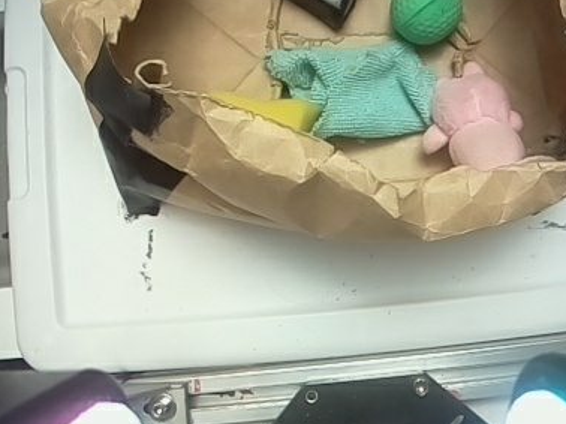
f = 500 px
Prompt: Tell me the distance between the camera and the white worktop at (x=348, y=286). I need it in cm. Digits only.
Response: 28.9

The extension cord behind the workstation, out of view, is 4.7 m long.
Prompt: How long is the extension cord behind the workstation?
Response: The extension cord is 4.7 m long.

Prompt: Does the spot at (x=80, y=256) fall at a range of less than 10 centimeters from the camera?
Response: no

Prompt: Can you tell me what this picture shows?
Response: A brown paper container holding a pink plush toy, a teal cloth, a green ball, a yellow item and a dark object sits on a white surface, with metal hardware along the bottom of the view.

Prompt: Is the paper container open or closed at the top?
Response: Open at the top

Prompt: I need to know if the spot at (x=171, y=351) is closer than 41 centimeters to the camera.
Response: yes

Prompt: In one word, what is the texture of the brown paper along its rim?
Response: Crumpled

